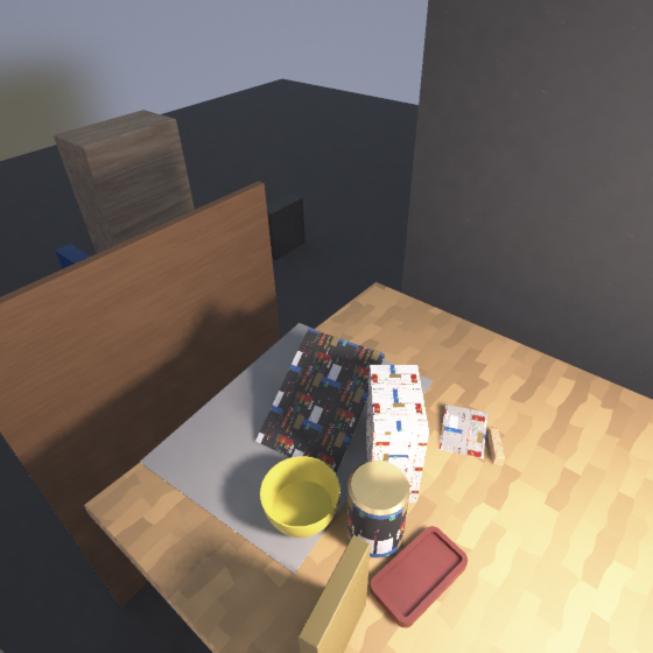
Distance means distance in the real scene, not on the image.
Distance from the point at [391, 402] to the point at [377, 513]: 13.4 centimeters
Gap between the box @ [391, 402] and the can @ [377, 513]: 0.5 centimeters
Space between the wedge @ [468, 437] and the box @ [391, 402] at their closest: 4.5 centimeters
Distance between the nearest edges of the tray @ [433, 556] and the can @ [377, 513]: 0.8 centimeters
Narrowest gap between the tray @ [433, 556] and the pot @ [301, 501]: 8.3 centimeters
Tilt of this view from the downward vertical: 51 degrees
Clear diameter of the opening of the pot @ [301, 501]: 10.2 centimeters
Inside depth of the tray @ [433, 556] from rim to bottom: 0.8 centimeters
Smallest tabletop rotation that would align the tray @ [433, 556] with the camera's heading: 51 degrees
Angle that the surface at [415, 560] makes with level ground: 1 degree
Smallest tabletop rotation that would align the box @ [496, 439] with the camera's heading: 7 degrees
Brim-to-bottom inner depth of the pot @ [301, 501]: 4.2 centimeters
